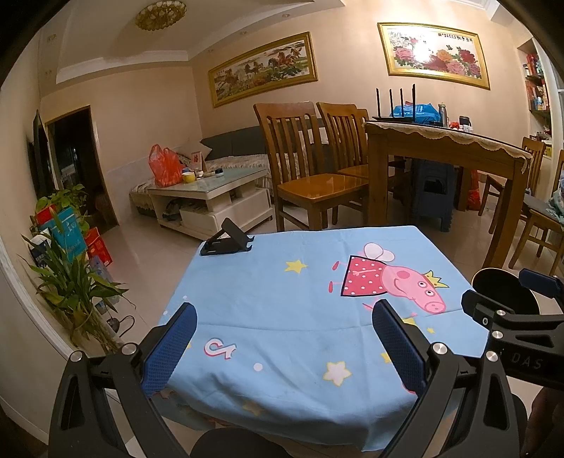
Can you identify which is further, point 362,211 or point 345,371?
point 362,211

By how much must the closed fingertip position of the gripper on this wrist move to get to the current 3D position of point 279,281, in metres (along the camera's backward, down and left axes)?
(-0.299, 0.043, 0.008)

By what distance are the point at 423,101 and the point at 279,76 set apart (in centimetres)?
177.8

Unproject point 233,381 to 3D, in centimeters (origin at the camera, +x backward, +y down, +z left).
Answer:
(-24.9, 19.2, 6.9)

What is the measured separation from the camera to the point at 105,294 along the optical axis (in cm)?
51.0

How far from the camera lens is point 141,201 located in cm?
234.3

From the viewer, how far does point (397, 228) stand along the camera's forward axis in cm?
54.4

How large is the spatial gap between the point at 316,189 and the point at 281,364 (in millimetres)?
886

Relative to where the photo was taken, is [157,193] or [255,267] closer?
[255,267]

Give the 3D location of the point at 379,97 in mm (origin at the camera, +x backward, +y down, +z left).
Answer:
(-1704, -1509, -993)

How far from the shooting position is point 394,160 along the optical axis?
69.45 inches

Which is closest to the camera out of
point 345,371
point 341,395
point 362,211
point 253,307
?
point 341,395

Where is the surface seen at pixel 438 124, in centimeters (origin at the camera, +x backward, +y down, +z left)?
(-72.6, -57.4, -74.8)

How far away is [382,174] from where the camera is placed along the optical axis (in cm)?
87.7

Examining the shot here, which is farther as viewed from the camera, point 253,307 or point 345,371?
point 253,307

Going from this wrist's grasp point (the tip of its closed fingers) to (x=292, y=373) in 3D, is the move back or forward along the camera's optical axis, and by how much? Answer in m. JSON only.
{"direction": "forward", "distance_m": 0.124}

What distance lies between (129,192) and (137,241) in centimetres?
125.7

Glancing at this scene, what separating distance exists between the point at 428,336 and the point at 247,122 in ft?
10.77

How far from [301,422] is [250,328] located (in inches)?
6.87

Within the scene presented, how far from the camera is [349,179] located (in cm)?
114.6

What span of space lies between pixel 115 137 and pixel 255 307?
11.039 feet

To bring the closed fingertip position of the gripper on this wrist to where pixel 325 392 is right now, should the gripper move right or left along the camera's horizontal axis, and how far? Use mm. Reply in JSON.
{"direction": "right", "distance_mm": 53}

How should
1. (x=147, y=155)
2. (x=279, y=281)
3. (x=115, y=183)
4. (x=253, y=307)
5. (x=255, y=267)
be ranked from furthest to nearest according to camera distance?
(x=147, y=155) → (x=115, y=183) → (x=255, y=267) → (x=279, y=281) → (x=253, y=307)

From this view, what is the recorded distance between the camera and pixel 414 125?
675 mm

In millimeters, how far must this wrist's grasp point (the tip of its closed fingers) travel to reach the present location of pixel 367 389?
197

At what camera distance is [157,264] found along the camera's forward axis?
1434 mm

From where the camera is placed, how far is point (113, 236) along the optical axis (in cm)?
212.2
